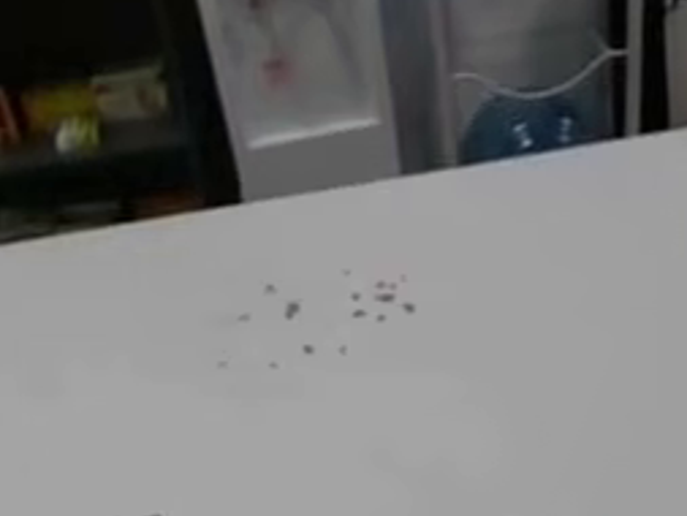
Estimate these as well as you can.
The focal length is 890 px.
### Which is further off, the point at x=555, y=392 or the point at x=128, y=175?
the point at x=128, y=175

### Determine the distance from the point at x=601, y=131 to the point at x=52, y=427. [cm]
152.1 centimeters

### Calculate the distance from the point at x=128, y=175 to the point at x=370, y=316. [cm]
157.9 centimeters

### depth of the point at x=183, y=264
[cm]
59.2 centimeters

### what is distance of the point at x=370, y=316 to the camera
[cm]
50.7 centimeters

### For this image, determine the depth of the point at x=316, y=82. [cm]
160.6 centimeters

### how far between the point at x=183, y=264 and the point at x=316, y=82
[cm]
106.3 centimeters

